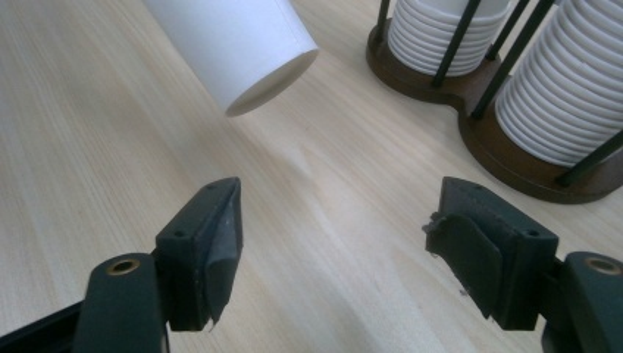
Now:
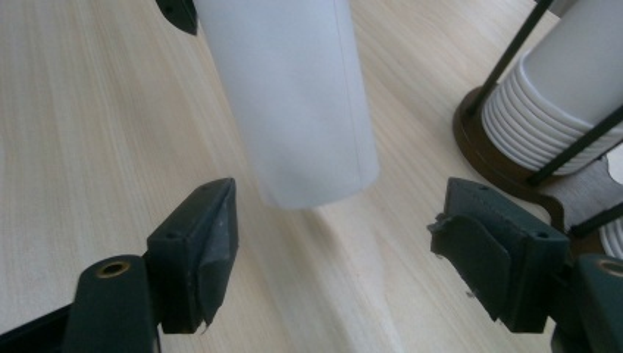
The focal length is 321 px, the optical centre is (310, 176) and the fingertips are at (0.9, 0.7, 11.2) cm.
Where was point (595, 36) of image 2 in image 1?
out of view
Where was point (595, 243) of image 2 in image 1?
[493, 121]
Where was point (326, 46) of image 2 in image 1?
out of view
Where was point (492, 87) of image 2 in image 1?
[387, 18]
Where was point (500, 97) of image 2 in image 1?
[394, 17]
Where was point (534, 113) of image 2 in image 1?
[419, 20]
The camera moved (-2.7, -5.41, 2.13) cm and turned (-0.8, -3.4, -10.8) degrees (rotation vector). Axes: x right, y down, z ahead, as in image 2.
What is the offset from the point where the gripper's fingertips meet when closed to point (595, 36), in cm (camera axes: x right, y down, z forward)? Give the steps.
In image 1: out of view, so can't triangulate
Depth ≈ 15.4 cm
Right of the camera ≈ 13.8 cm
Down from the camera ≈ -6.8 cm
Offset = (right, down, depth) - fingertips = (13.8, -6.8, 15.4) - (0.9, 0.7, 11.2) = (12.9, -7.5, 4.2) cm
Between the fingers? no
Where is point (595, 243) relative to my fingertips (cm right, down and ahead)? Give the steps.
In image 1: (493, 121)
Lens distortion: small
Without the rotation = (493, 121) rotated by (0.8, 3.4, 10.8) degrees = (527, 153)
Parallax in y = 153 - 243 = -90 px
Pixels from centre = 153 - 176 = -23 px
Depth = (focal length × move down - pixels from centre × move ahead) / parallax = (321 × (-5.41) - (-23) × 2.13) / (-90) = (-1736.61 - (-48.99)) / (-90) = -1687.62 / (-90) = 18.8 cm
Right of the camera ≈ 16.9 cm
Down from the camera ≈ 4.0 cm
Offset = (right, down, depth) - fingertips = (16.9, 4.0, 18.8) - (0.9, 0.7, 11.2) = (16.0, 3.3, 7.6) cm
Between the fingers? no
